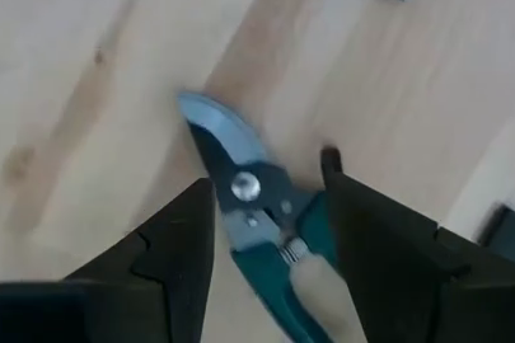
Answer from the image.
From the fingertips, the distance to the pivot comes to 3 in.
